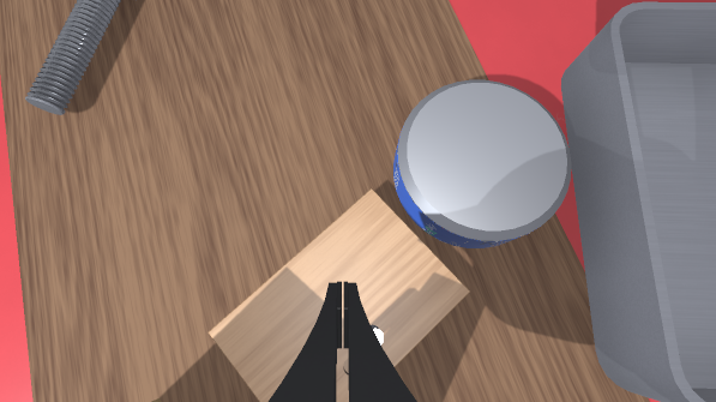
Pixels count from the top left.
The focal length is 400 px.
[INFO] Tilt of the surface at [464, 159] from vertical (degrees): 90
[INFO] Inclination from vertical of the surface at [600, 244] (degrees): 0
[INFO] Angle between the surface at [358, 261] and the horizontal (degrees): 0
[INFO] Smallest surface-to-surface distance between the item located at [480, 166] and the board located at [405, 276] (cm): 0.6
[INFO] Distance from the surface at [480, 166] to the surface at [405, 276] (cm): 6.5
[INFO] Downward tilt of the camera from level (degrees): 76
